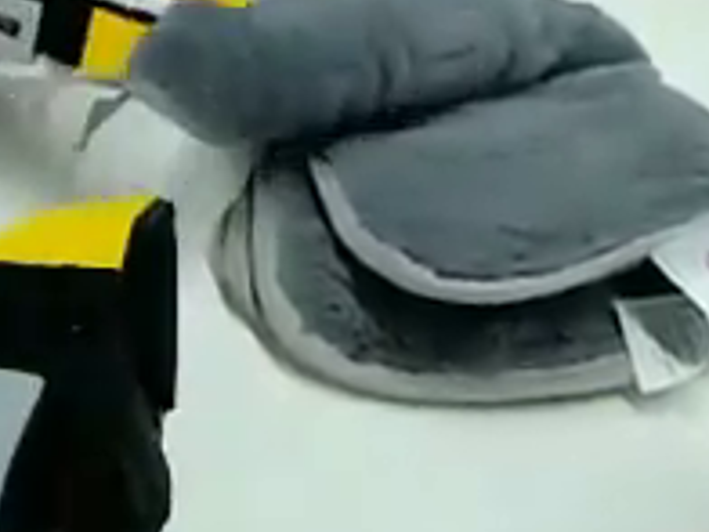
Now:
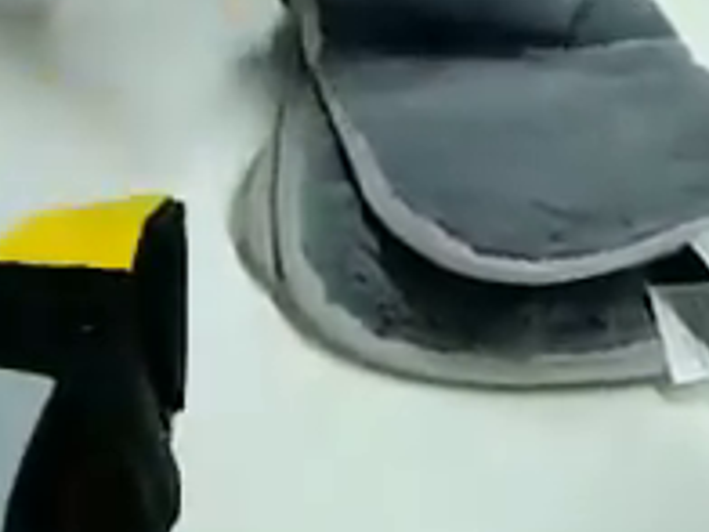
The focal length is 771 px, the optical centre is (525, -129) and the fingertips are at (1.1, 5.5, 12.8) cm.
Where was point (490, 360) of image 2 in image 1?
[460, 378]
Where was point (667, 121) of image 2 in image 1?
[629, 140]
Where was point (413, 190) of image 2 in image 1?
[379, 221]
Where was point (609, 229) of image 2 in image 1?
[571, 247]
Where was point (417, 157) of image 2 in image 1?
[385, 190]
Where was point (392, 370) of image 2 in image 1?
[365, 392]
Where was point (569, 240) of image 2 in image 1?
[532, 259]
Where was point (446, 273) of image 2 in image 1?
[412, 296]
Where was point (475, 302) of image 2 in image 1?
[444, 323]
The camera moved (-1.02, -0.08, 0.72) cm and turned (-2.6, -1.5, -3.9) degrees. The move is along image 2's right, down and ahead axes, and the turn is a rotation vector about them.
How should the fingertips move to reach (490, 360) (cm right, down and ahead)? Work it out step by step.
Same point in image 1: (460, 378)
Lens distortion: too large to triangulate
Depth ≈ 14.2 cm
Right of the camera ≈ -0.8 cm
Down from the camera ≈ 10.5 cm
Offset = (right, down, depth) - fingertips = (-0.8, 10.5, 14.2) - (1.1, 5.5, 12.8) = (-1.9, 5.0, 1.4) cm
Between the fingers? no
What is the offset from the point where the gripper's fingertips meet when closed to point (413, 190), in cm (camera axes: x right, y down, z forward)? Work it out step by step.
Same point in image 1: (379, 221)
Lens distortion: too large to triangulate
Depth ≈ 18.0 cm
Right of the camera ≈ -2.8 cm
Down from the camera ≈ 8.0 cm
Offset = (right, down, depth) - fingertips = (-2.8, 8.0, 18.0) - (1.1, 5.5, 12.8) = (-3.9, 2.5, 5.2) cm
Between the fingers? no
